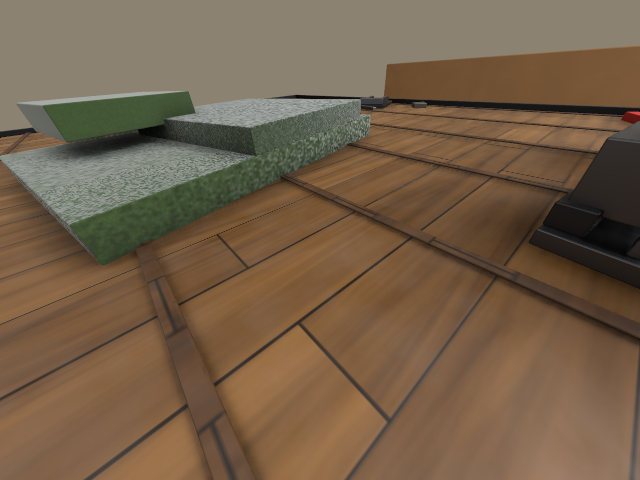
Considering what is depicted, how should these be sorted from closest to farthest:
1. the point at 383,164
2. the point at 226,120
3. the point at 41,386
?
the point at 41,386 → the point at 226,120 → the point at 383,164

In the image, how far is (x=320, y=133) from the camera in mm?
454

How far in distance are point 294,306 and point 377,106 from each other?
1100 mm

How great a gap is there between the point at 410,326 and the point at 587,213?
18.3cm

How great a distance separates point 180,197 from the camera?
27.4 centimetres

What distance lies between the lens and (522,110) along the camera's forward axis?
781 mm

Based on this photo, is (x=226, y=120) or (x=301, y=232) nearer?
(x=301, y=232)

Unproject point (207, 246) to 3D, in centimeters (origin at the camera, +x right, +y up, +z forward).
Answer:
(-12.3, -0.7, 25.1)

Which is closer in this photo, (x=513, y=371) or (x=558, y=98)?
(x=513, y=371)

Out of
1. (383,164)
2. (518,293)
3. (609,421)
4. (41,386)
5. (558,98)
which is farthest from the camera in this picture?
(558,98)

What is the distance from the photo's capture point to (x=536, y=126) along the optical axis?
610 millimetres

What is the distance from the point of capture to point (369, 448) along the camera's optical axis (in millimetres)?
111

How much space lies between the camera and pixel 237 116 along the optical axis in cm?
41.5

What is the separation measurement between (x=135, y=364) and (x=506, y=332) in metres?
0.246

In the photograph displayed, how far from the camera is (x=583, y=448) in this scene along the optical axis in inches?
4.21

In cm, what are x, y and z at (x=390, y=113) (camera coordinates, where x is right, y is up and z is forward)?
(27.7, 49.7, 90.4)

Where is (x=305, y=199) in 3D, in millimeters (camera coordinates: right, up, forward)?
(-21, 58, 332)

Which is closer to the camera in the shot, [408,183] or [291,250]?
[291,250]

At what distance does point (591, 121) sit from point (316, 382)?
3.192ft

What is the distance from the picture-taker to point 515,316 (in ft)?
0.537

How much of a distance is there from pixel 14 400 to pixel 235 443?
143 mm

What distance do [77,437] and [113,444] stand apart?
22 mm

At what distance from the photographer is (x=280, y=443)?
0.375 ft
